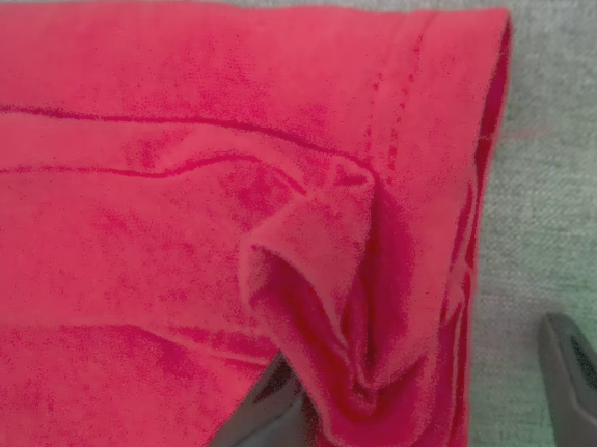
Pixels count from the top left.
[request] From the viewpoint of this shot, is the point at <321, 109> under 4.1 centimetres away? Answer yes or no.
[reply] no
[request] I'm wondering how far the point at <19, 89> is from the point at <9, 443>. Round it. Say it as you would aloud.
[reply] eight centimetres
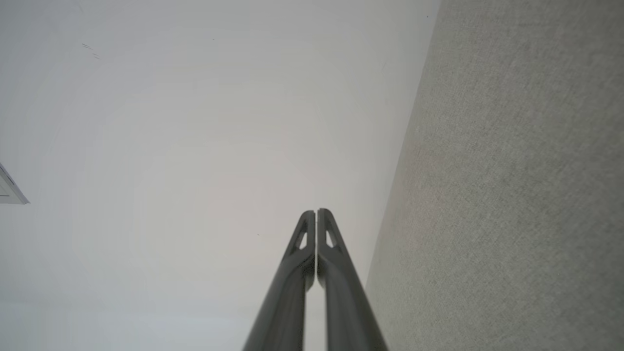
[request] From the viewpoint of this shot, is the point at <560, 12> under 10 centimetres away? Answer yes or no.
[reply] no
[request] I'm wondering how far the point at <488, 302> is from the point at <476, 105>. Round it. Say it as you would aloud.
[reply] sixteen centimetres
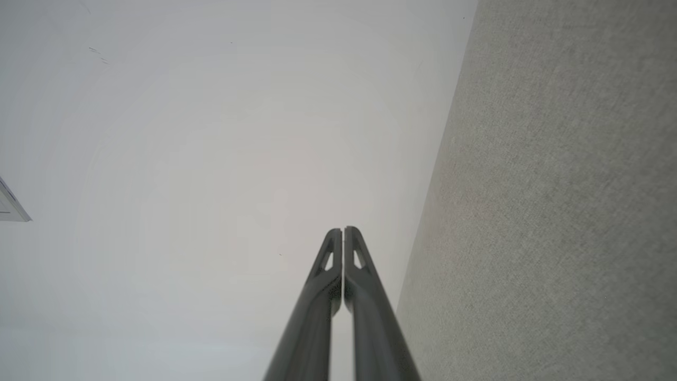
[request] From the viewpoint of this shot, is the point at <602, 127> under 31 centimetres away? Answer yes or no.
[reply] yes
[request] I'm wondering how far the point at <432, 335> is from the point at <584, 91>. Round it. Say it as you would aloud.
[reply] thirty-four centimetres
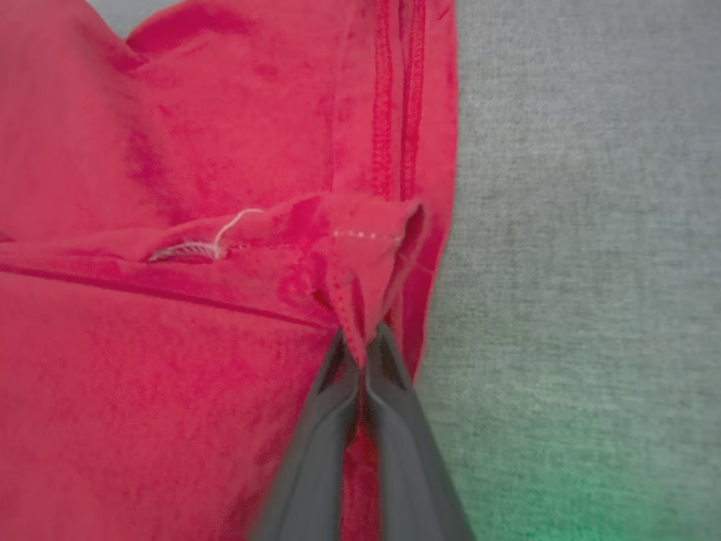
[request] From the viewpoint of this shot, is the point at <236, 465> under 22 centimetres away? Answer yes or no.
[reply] yes
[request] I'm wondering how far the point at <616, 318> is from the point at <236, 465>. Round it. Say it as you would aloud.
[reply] ten centimetres
